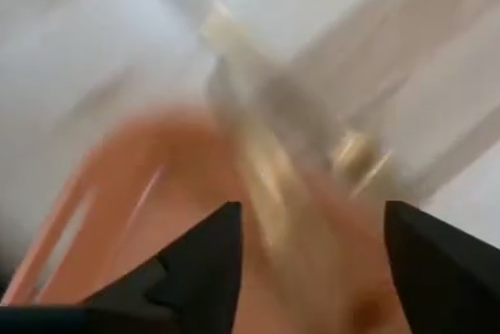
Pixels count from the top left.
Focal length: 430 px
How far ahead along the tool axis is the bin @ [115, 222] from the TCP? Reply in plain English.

The axial distance from the jaws to the bin @ [115, 222] is 0.093 metres.

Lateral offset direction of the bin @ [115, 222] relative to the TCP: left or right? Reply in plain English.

With respect to the fingers, the bin @ [115, 222] is located on the left.

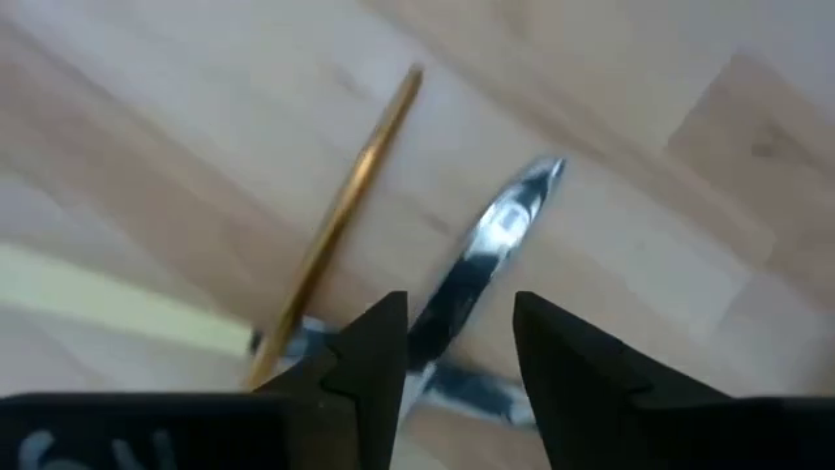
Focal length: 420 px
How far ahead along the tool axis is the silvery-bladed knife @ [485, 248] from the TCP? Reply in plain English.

The axial distance from the jaws to the silvery-bladed knife @ [485, 248] is 0.037 metres.

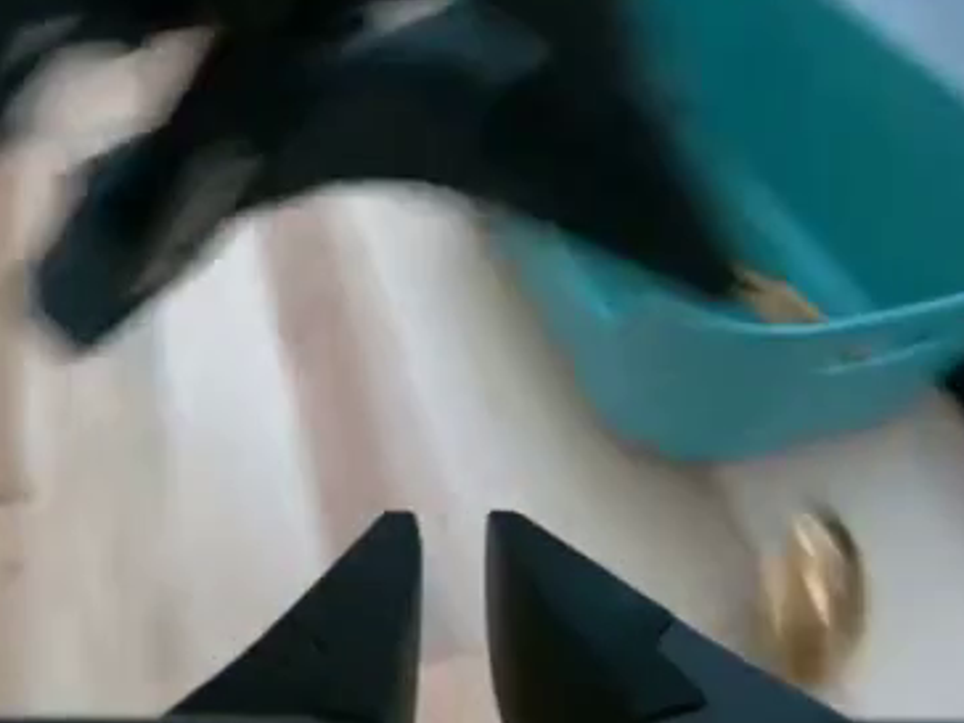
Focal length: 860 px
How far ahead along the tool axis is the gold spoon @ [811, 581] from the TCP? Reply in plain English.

The axial distance from the jaws to the gold spoon @ [811, 581] is 0.127 metres.

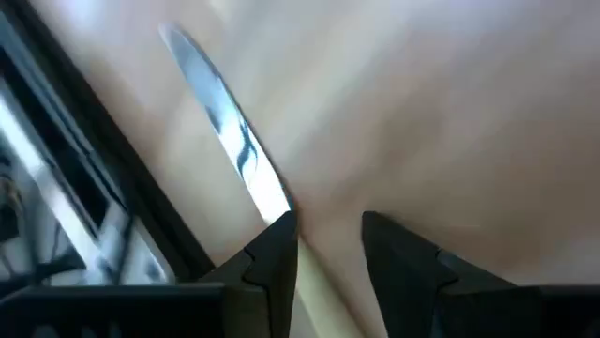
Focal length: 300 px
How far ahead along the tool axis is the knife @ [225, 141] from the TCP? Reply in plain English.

The axial distance from the jaws to the knife @ [225, 141] is 0.038 metres.

